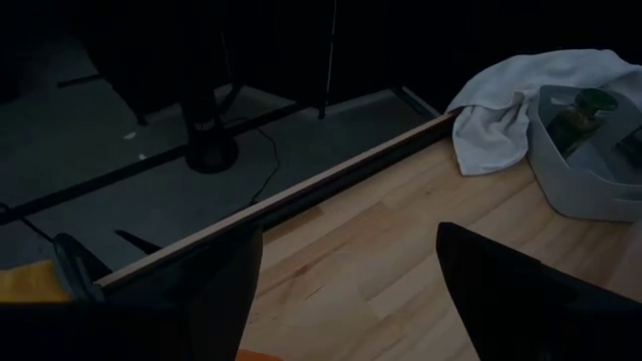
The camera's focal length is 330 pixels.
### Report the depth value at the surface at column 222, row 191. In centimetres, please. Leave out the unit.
148

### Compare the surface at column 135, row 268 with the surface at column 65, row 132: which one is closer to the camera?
surface at column 135, row 268

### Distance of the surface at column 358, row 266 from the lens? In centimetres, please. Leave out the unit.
37

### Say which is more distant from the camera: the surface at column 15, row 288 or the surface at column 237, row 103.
surface at column 237, row 103

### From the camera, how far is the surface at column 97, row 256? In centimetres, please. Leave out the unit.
125

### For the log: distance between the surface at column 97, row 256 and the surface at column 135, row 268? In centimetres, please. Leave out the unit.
115

